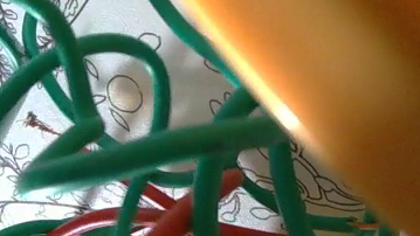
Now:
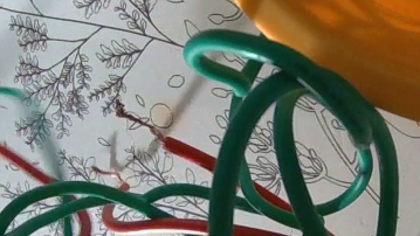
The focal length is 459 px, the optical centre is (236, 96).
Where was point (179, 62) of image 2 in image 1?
[152, 14]
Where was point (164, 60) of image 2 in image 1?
[128, 7]
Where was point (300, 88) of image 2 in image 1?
moved
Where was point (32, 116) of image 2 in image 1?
out of view
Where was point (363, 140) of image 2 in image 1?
on the gripper
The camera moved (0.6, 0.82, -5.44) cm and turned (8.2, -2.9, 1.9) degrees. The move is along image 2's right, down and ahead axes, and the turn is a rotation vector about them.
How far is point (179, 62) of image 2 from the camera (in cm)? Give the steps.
In image 1: (152, 14)
Lens distortion: small
Corrected for the turn = (152, 14) rotated by (-8.2, 2.9, -1.9) degrees = (175, 83)
Disparity in y = 83 - 62 = 21 px
Pixels from centre = 83 - 96 = -13 px
Depth = (focal length * move down - pixels from centre * move ahead) / disparity = (459 * 0.82 - (-13) * (-5.44)) / 21 = (376.38 - 70.72) / 21 = 305.66 / 21 = 14.6 cm
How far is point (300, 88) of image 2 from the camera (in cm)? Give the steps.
In image 1: it moved, so can't triangulate
Depth ≈ 6.2 cm
